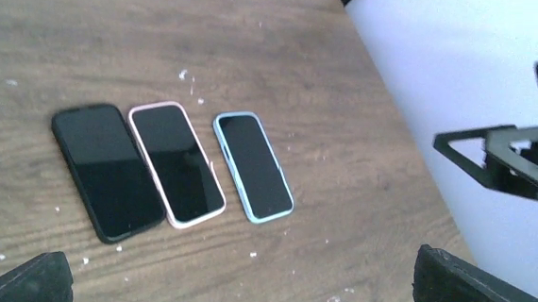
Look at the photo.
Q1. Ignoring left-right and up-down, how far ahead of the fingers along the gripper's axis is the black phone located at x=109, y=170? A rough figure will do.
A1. Approx. 10 in.

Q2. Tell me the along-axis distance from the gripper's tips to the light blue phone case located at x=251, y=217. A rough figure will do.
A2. Something like 12 in.

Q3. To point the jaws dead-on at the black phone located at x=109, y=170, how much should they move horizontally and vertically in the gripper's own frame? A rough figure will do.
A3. It's 5 in left and 5 in down in the gripper's frame.

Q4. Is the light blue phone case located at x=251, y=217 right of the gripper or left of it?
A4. right

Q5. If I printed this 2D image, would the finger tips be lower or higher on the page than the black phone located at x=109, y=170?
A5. In the 2D image, the finger tips appear lower than the black phone located at x=109, y=170.

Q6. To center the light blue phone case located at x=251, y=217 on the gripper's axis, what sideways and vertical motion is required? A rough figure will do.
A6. Shift 1 in right and 8 in down.

